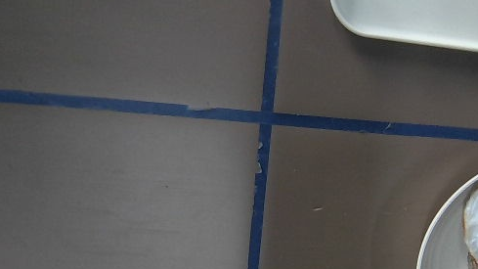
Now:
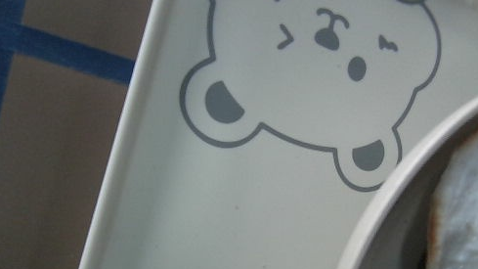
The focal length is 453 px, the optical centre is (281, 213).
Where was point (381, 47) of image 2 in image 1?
out of view
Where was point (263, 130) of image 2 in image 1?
out of view
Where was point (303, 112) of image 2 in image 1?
out of view
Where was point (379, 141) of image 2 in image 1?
out of view
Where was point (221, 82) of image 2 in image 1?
out of view
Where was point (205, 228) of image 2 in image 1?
out of view
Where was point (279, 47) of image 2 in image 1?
out of view
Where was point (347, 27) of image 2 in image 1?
out of view
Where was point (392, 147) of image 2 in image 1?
out of view
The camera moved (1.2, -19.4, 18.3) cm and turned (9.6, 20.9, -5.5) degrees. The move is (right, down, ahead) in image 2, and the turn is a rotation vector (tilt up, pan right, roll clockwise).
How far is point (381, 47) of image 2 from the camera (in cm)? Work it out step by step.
Match in image 1: out of view, so can't triangulate
Depth: about 20.7 cm
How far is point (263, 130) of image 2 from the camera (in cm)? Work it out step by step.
Match in image 1: out of view, so can't triangulate
Depth: about 19.2 cm
